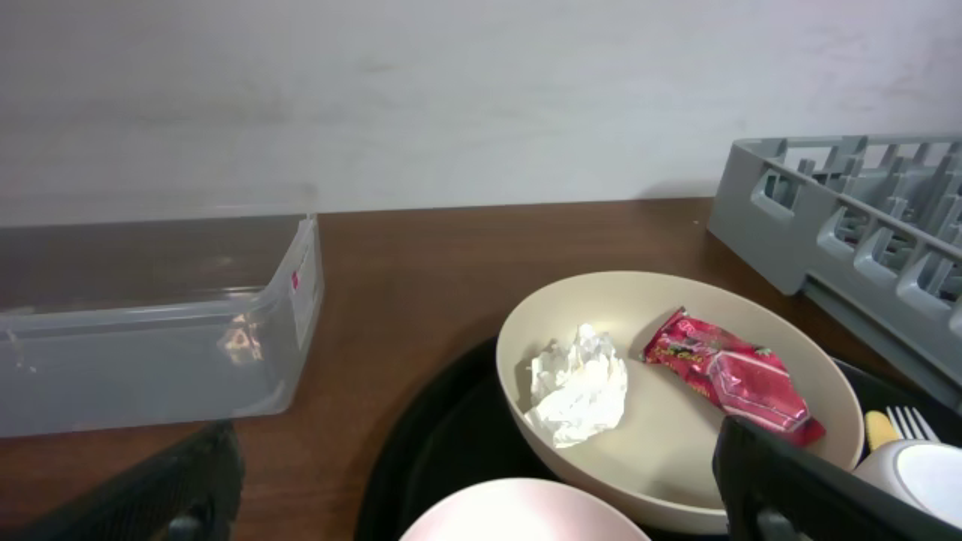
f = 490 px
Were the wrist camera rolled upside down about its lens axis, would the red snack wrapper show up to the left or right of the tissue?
left
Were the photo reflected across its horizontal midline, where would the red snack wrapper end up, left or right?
right
